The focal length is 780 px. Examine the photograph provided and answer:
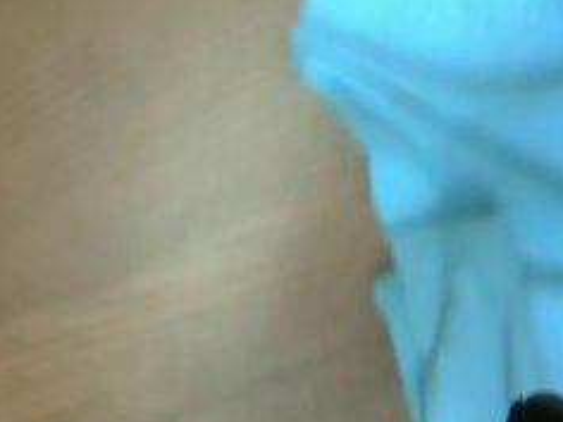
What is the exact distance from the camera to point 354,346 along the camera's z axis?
1.319 feet

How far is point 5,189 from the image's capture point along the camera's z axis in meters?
0.407

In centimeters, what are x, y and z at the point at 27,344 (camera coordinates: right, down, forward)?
(-13.9, 7.3, 41.2)

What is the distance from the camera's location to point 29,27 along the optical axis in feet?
1.311

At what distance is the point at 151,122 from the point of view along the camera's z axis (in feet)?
1.312

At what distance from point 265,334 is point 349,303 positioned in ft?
0.146

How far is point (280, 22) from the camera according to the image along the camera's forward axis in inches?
15.44

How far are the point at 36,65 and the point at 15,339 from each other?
0.151 m

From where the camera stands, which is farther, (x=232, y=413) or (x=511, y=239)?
(x=232, y=413)

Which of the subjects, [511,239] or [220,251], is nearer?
[511,239]

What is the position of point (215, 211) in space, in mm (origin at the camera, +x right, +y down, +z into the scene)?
(-35, 0, 401)

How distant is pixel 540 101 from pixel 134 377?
24.2cm

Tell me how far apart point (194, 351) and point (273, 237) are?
0.238ft

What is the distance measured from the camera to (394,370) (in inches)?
15.82

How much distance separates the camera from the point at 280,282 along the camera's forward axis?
0.402m

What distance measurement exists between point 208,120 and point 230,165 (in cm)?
2.6

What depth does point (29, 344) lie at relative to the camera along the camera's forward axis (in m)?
0.412

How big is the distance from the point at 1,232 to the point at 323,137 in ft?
0.592

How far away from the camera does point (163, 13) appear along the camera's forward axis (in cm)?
39.5

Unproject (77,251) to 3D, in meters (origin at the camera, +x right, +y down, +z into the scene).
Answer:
(-0.110, 0.022, 0.407)
